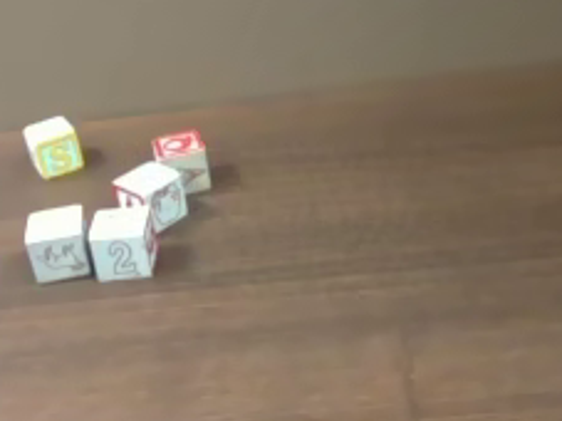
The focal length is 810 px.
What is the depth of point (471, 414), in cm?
33.2
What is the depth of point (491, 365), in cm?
35.6
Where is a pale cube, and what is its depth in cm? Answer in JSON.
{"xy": [58, 226], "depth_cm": 44.4}
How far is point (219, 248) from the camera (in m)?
0.461
